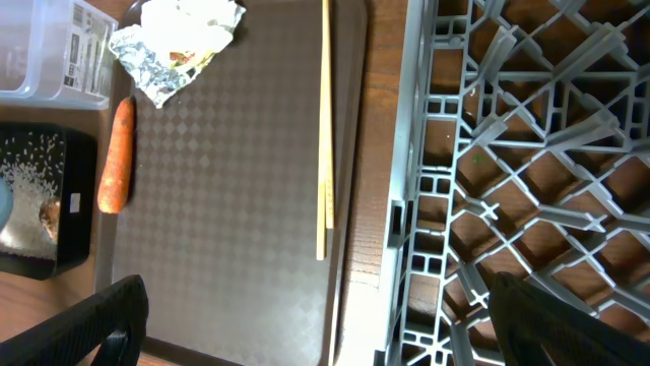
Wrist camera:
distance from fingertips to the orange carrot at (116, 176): 14.3 in.
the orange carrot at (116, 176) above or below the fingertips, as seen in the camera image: Above.
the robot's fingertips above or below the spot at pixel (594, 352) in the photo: Above.
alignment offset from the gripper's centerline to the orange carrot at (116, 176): Left 9.2 in, down 3.1 in.
